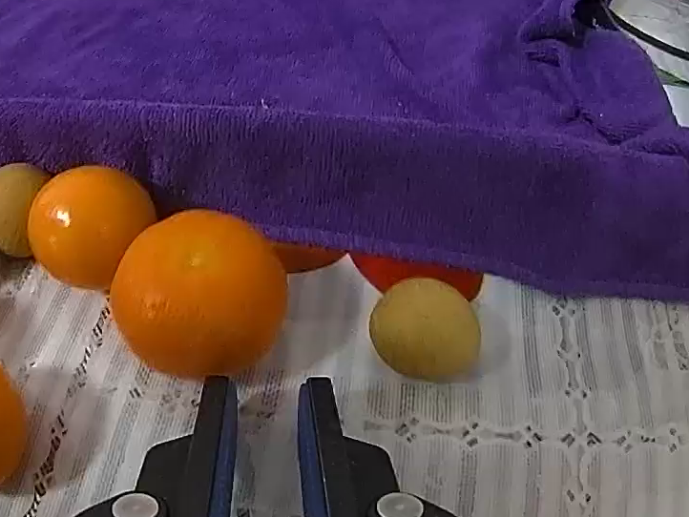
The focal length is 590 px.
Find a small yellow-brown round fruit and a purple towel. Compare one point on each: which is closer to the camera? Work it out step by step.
Small yellow-brown round fruit: pixel (427, 335), depth ≈ 12.8 cm
Purple towel: pixel (337, 72), depth ≈ 21.2 cm
Compare the depths: 12.8 < 21.2
Answer: small yellow-brown round fruit
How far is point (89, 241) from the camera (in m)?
0.138
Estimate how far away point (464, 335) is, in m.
0.128
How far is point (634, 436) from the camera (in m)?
0.117
